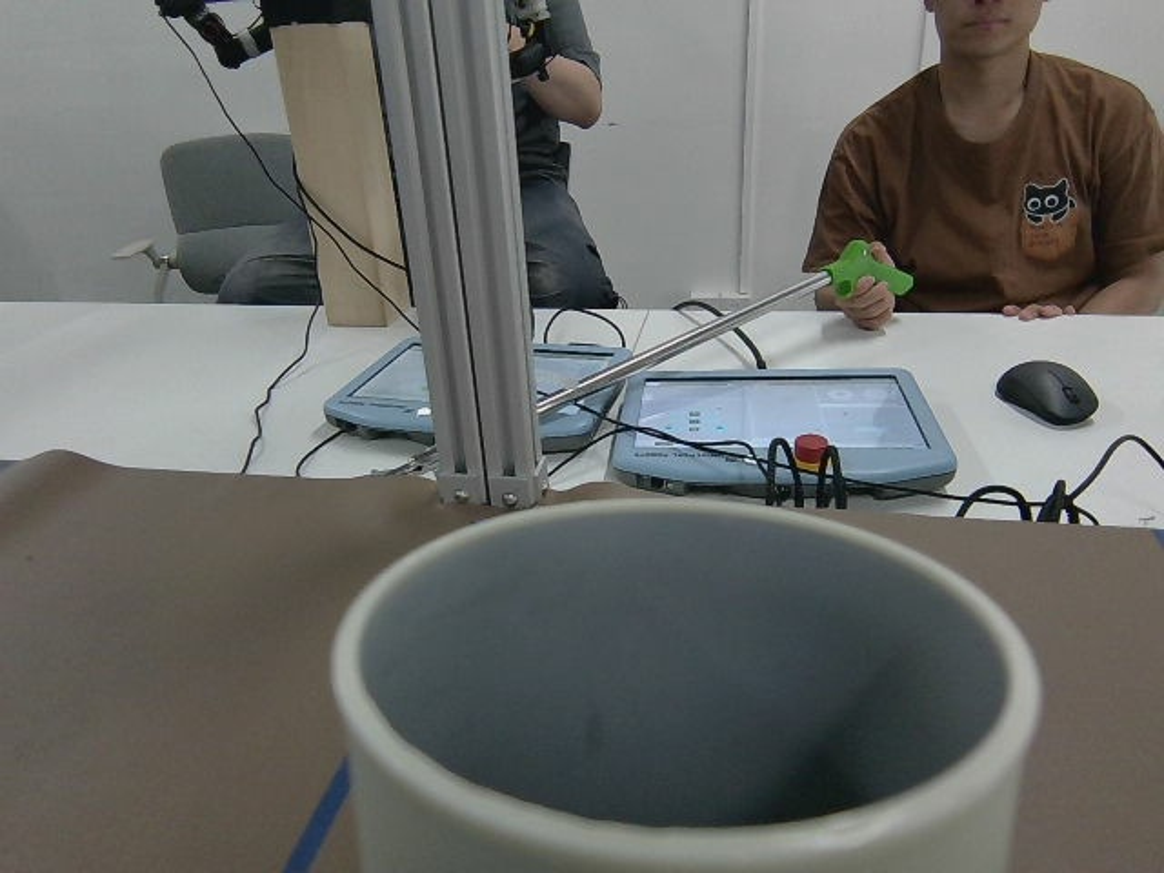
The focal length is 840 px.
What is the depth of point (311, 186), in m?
1.140
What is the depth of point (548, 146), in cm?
155.6
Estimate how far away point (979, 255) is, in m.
1.288
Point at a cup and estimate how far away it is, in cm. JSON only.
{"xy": [628, 686], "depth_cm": 15.1}
